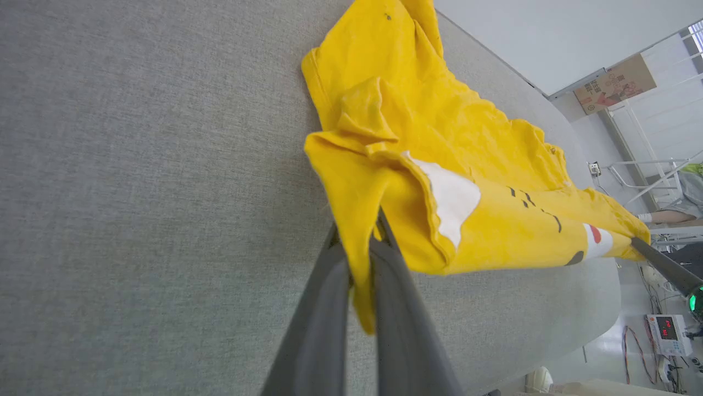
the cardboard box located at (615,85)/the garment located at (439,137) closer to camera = the garment
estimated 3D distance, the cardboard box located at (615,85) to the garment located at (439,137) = 117.4 inches
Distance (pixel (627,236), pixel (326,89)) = 16.4 inches
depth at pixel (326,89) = 7.6 inches
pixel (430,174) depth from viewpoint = 5.0 inches
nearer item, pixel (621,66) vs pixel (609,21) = pixel (609,21)
